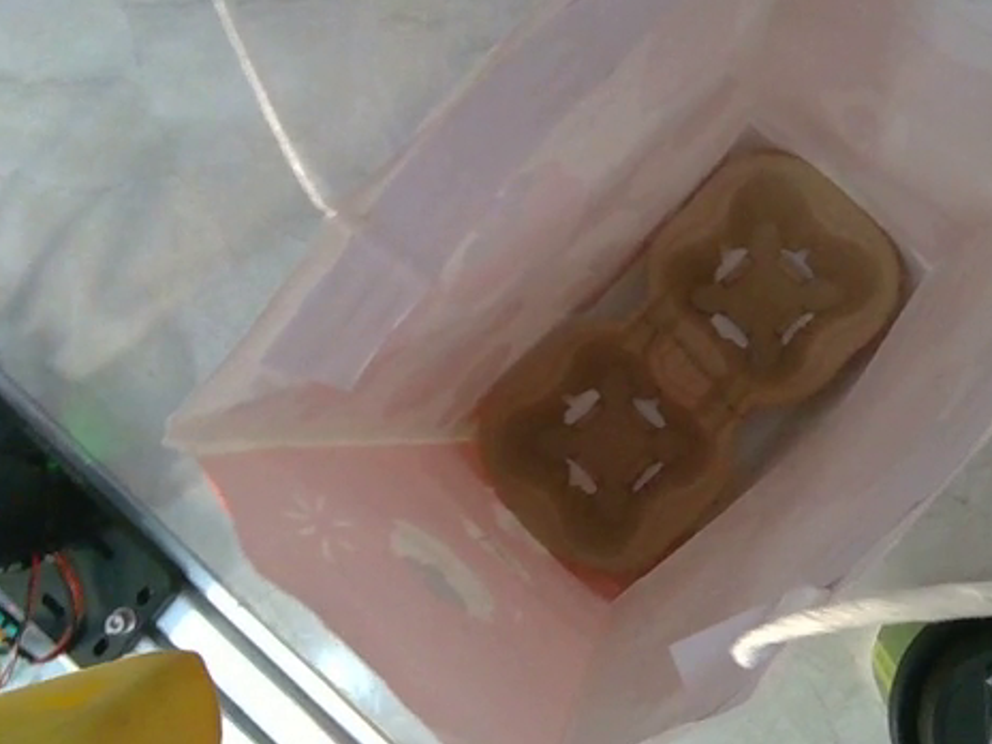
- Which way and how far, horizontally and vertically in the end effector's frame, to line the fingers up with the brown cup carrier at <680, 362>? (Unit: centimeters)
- It's 2.8 centimeters right and 10.0 centimeters down.
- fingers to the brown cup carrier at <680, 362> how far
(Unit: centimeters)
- My estimate: 31.3 centimeters.
